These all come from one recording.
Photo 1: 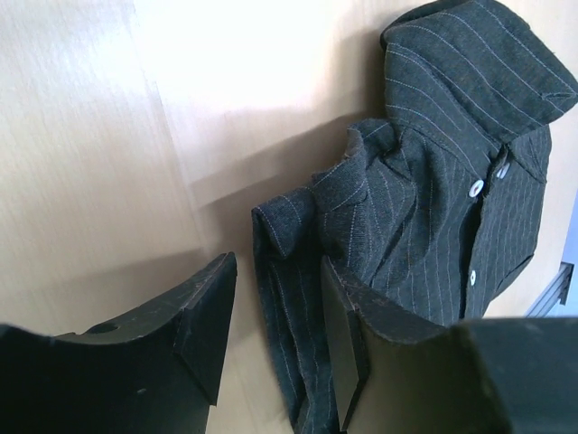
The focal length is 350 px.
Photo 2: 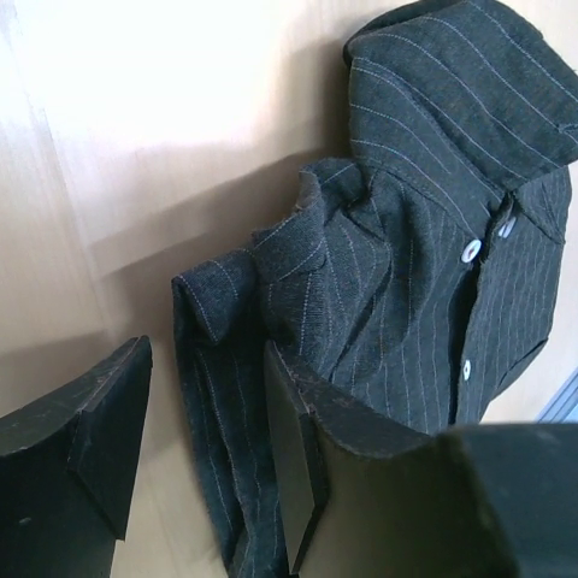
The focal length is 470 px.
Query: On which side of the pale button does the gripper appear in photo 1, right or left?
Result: Left
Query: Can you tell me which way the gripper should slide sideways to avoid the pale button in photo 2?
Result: Left
